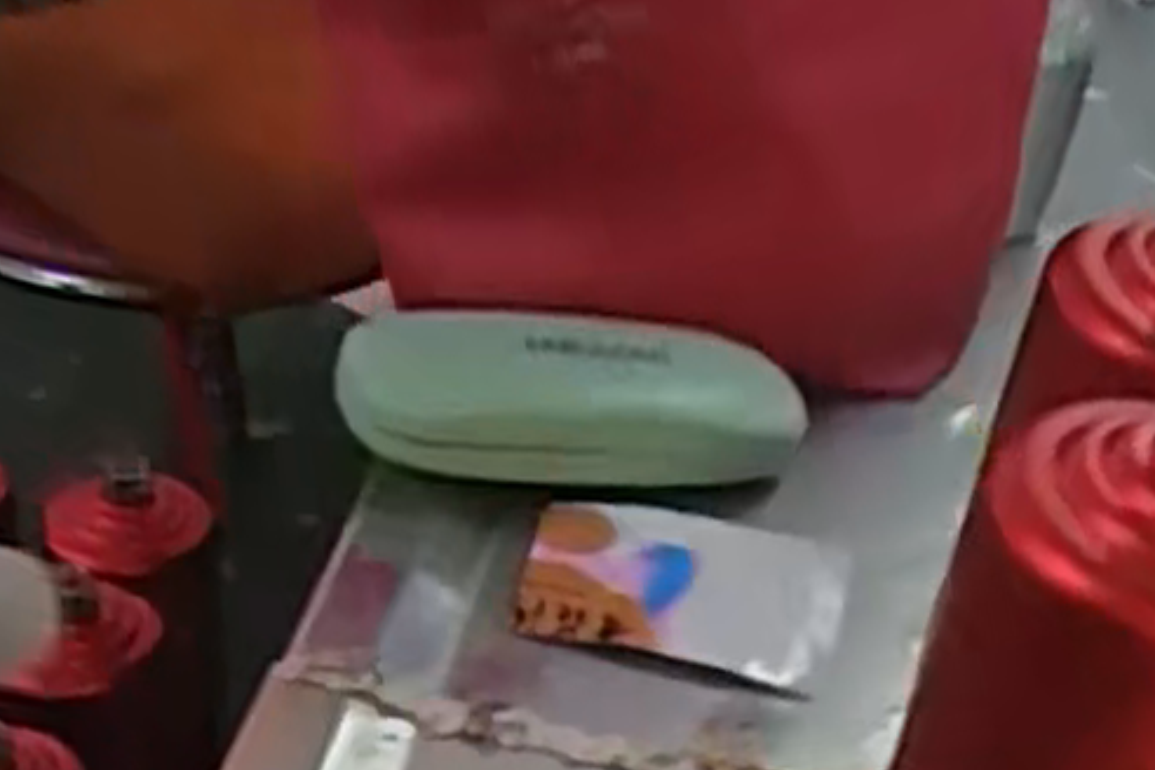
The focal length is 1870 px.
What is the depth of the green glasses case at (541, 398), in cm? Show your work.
Opposite edges: (333, 383), (807, 421)
True size ≈ 15.7 cm
Apparent size = √((807 - 333)² + (421 - 383)²) = 476 px
Depth = focal length × true size / apparent size = 1870 × 15.7 / 476 = 61.7 cm
